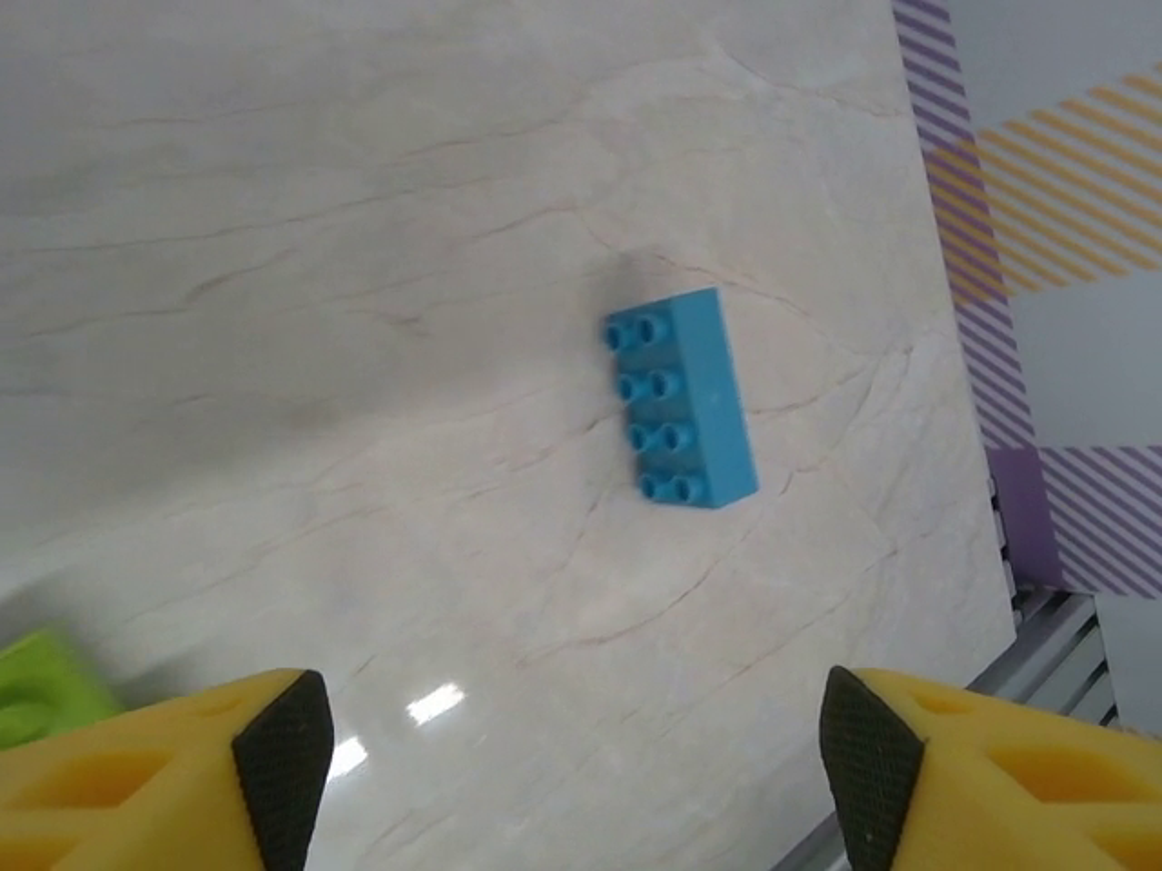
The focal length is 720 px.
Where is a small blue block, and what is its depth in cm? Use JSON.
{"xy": [667, 343], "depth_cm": 20.7}
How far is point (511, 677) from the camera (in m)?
0.208
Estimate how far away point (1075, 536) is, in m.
0.399
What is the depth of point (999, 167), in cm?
36.7
